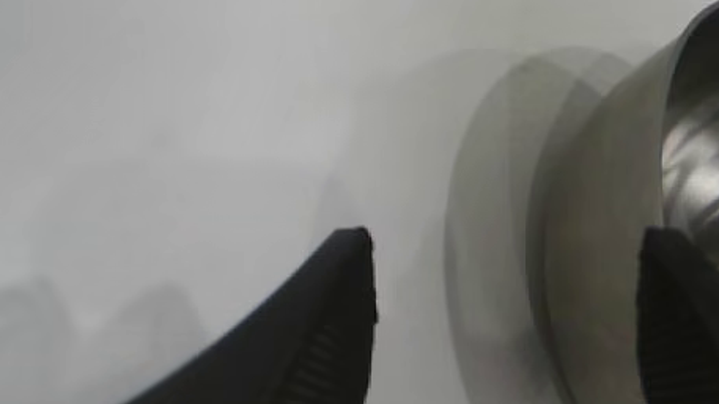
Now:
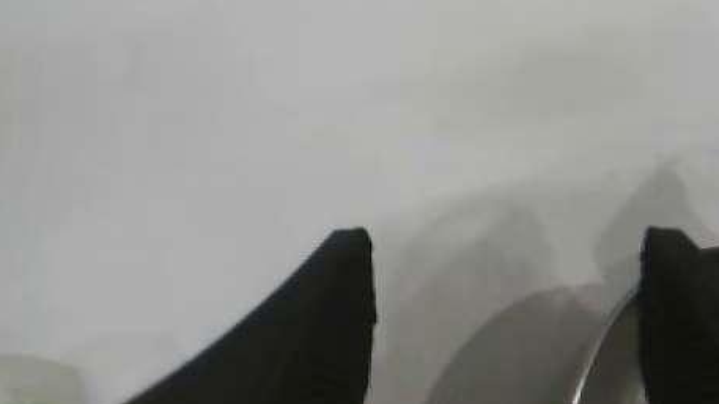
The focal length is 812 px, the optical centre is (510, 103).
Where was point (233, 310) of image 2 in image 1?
[122, 245]
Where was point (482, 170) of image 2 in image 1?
[445, 108]
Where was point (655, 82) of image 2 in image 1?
[630, 40]
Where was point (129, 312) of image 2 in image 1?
out of view
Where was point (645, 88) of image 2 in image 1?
[621, 45]
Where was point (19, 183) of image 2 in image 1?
out of view
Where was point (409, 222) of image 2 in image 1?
[358, 159]
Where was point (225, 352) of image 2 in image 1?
on the gripper
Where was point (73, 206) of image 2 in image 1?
out of view
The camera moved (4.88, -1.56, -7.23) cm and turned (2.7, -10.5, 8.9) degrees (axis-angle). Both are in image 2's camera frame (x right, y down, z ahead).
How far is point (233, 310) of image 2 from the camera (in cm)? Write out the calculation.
Same point in image 1: (122, 245)
Lens distortion: small
With the camera's turn undone = (122, 245) rotated by (-2.7, 10.5, -8.9) degrees = (316, 319)
Disparity in x = 316 - 233 = 83 px
Pixels from centre = 316 - 510 = -194 px
Depth = (focal length * move right - pixels from centre * move ahead) / disparity = (812 * 4.88 - (-194) * (-7.23)) / 83 = (3962.56 - 1402.62) / 83 = 2559.94 / 83 = 30.8 cm
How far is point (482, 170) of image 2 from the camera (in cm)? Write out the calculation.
Same point in image 1: (445, 108)
Lens distortion: small
With the camera's turn undone = (445, 108) rotated by (-2.7, 10.5, -8.9) degrees = (598, 145)
Disparity in x = 598 - 482 = 116 px
Pixels from centre = 598 - 510 = 88 px
Depth = (focal length * move right - pixels from centre * move ahead) / disparity = (812 * 4.88 - 88 * (-7.23)) / 116 = (3962.56 - (-636.24)) / 116 = 4598.8 / 116 = 39.6 cm
